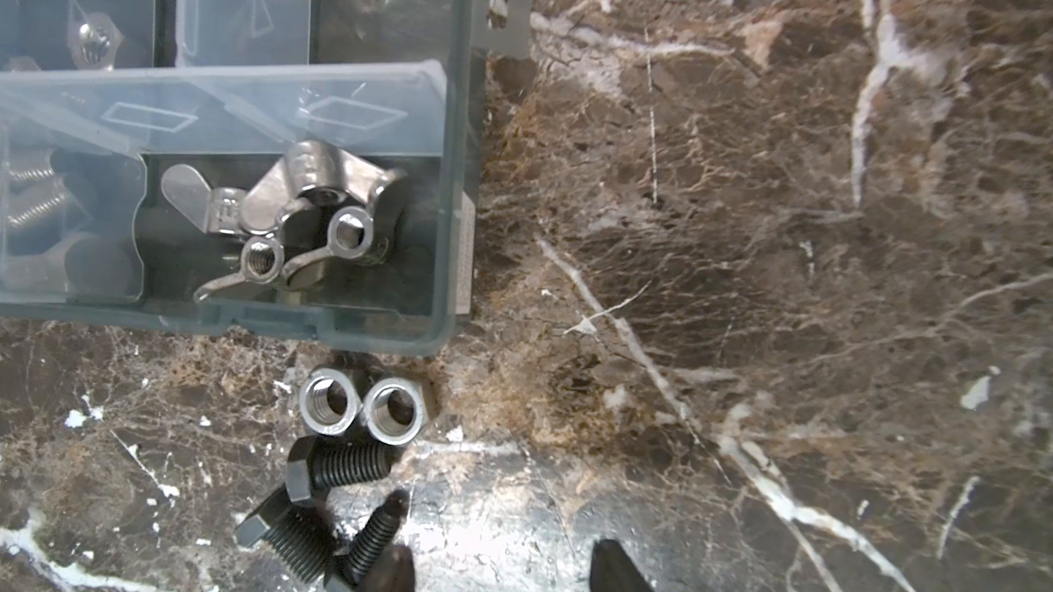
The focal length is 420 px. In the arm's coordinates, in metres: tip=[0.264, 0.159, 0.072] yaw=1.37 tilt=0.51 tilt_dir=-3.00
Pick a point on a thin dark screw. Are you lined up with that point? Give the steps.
Thin dark screw: pixel (377, 533)
Where the gripper would land: (531, 471)
Offset right in the image ≈ -0.056 m
Offset up in the image ≈ -0.021 m
Image right, in the arm's axes = (cos(yaw), sin(yaw)) = (cos(1.37), sin(1.37)) = (0.199, 0.980)
Image up, in the arm's axes = (-sin(yaw), cos(yaw)) = (-0.980, 0.199)
Move = offset right × image right + offset up × image up = -0.056 × (0.199, 0.980) + (-0.021) × (-0.980, 0.199) = (0.009, -0.059) m
Goal = tip + move = (0.264, 0.159) + (0.009, -0.059) = (0.273, 0.100) m
Length of the move = √(0.009² + (-0.059)²) = 0.060 m
Lined up (within 0.02 m)? 0.060 ≥ 0.02, so no
